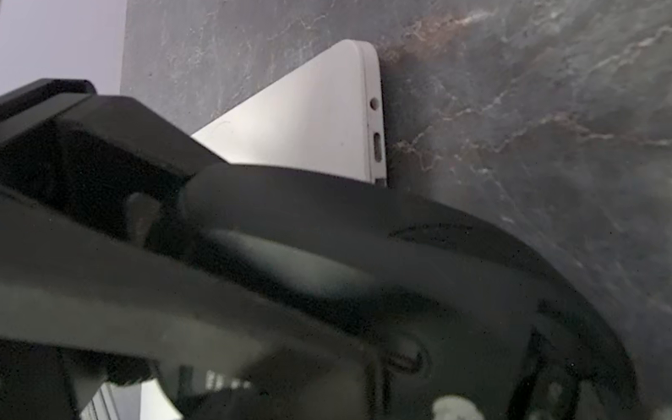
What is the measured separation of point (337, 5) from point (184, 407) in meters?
0.142

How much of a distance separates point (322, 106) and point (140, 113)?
0.230ft

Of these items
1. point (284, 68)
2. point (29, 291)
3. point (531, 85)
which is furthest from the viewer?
point (284, 68)

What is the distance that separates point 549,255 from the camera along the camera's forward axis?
0.406 feet

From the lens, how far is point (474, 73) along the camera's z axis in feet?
0.466

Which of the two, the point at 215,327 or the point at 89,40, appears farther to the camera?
the point at 89,40

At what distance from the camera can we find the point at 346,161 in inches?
7.05

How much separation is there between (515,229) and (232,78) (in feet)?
0.711

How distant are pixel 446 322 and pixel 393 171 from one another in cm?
8.7

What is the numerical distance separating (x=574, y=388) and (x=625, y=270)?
0.090 ft

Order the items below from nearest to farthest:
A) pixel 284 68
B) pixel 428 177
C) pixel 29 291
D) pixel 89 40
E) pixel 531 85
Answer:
pixel 29 291 < pixel 531 85 < pixel 428 177 < pixel 284 68 < pixel 89 40

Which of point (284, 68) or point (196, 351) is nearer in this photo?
point (196, 351)

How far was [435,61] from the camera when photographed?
0.156 metres

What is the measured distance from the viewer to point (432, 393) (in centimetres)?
10.1

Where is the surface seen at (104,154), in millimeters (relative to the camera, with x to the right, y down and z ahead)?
(-49, -12, 130)

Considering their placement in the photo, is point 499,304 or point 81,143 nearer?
point 499,304

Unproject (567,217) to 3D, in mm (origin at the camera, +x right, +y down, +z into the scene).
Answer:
(50, 1, 119)

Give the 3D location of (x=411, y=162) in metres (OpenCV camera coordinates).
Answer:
(0.023, -0.014, 0.168)

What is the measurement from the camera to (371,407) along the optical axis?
0.100 meters

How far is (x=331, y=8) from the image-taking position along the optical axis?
21.1cm

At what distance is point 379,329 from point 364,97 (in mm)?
88

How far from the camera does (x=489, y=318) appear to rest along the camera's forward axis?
0.300ft

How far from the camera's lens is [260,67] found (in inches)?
10.86
